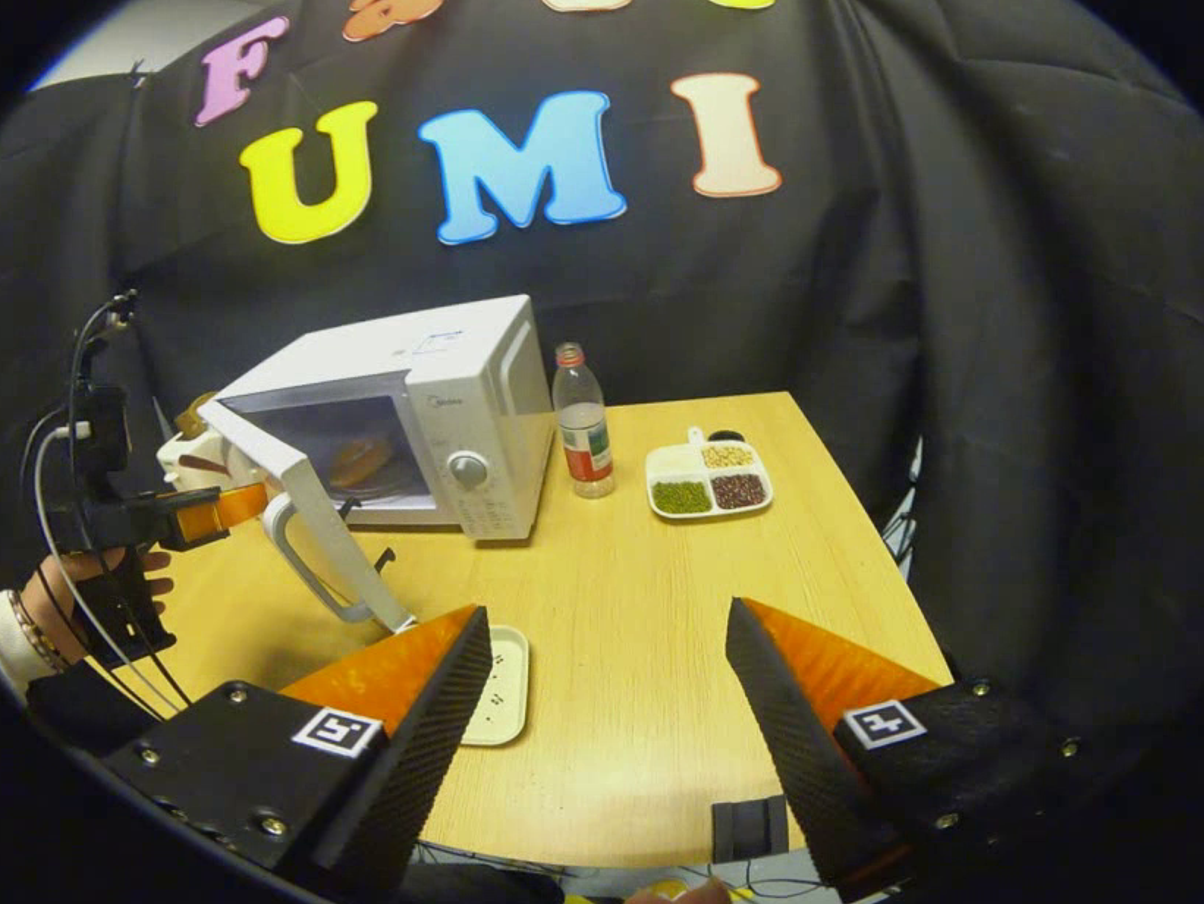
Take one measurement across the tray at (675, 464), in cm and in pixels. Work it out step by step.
Real span ≈ 15.6 cm
Edges: (646, 476), (764, 468)
Apparent span = sqrt((764 - 646)^2 + (476 - 468)^2) = 118 px
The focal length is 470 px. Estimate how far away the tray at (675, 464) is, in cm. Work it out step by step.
Depth = focal length * real span / apparent span = 470 * 15.6 / 118 = 62.1 cm
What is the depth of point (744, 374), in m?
0.845
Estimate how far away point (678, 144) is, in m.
0.687
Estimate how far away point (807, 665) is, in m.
0.097
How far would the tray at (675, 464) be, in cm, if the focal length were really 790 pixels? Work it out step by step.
Depth = focal length * real span / apparent span = 790 * 15.6 / 118 = 104.4 cm
